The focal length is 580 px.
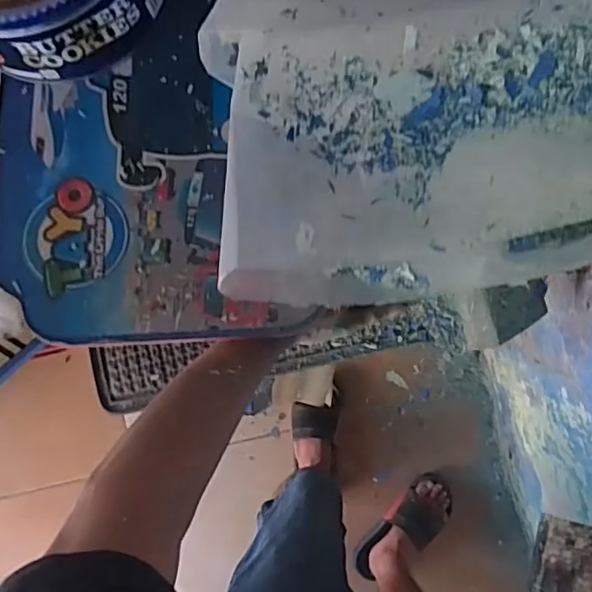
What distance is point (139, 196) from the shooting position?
0.471 meters

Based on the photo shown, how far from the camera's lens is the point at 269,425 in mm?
1282

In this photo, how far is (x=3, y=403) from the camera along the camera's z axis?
1.461m

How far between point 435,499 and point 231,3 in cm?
107.6

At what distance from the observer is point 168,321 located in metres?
0.451

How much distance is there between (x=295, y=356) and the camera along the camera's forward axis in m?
0.569

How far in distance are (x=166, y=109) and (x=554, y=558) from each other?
0.490m

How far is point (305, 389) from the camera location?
97.6 cm

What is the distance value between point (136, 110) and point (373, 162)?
255 mm

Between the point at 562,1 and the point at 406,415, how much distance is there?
105.7 centimetres

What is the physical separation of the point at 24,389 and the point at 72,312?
116.2cm

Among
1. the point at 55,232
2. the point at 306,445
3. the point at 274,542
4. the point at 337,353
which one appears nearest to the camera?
the point at 55,232

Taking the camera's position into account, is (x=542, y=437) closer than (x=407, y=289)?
No

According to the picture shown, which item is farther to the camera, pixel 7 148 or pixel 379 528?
pixel 379 528

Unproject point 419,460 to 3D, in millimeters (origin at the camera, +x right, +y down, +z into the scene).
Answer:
(274, 359, 1256)

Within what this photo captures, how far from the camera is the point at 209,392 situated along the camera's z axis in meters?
0.386

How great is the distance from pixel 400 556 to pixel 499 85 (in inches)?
42.12

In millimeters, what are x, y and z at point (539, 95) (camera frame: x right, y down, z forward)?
(131, -107, 301)

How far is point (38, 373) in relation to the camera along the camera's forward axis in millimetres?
1499

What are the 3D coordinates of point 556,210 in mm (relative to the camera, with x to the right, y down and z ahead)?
(128, -42, 276)

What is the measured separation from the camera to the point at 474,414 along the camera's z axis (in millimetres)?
1236

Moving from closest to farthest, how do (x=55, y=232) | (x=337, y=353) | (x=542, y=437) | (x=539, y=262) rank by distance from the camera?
(x=539, y=262), (x=55, y=232), (x=337, y=353), (x=542, y=437)

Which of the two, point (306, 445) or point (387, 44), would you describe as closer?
point (387, 44)
